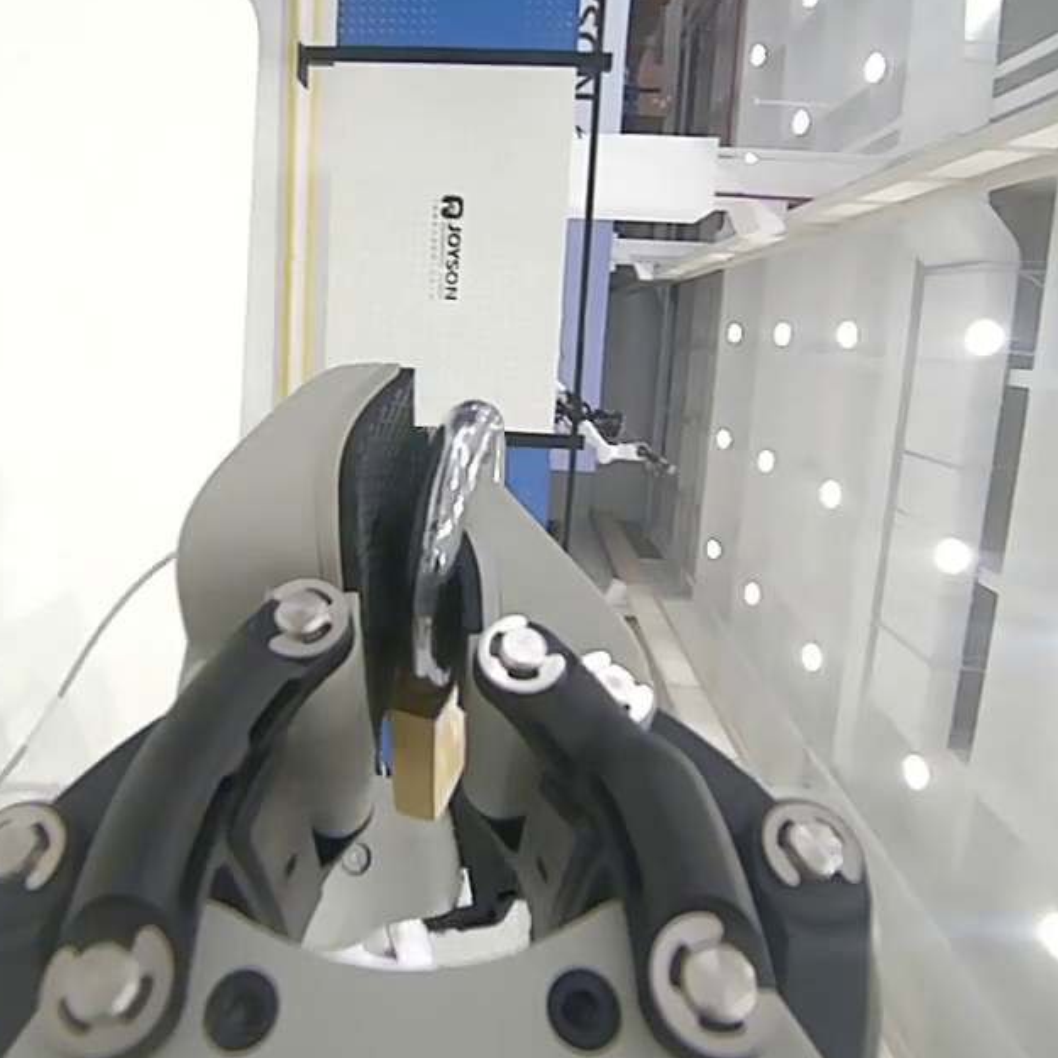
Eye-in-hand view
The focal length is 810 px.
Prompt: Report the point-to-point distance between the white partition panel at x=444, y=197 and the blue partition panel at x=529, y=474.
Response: ~43 in

